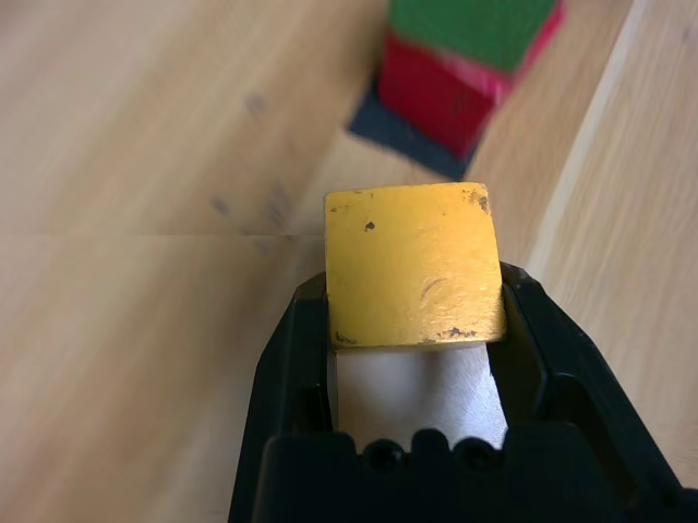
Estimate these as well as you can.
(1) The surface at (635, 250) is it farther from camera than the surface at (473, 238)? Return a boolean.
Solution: True
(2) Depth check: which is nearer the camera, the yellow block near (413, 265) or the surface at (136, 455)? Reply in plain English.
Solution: The yellow block near (413, 265), by the look of it.
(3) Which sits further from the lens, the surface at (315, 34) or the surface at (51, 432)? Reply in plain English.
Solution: The surface at (315, 34) sits farther back.
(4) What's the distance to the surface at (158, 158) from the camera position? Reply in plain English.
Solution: It's 16.1cm away.
